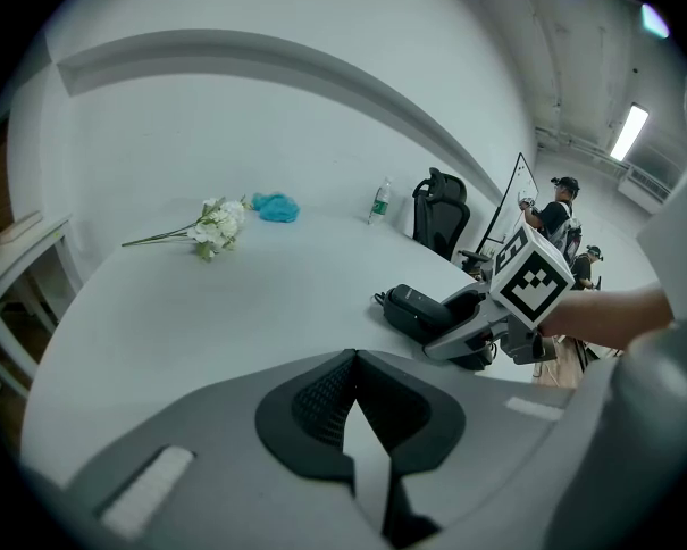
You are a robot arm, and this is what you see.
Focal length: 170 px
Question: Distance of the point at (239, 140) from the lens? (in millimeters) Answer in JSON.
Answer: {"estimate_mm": 599}

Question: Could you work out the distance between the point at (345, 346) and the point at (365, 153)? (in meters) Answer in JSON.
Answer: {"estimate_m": 1.085}

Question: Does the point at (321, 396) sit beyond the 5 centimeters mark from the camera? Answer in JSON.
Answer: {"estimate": true}

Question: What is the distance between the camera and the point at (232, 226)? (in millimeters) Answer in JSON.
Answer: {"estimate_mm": 323}

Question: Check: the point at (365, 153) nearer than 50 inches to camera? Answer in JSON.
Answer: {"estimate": true}

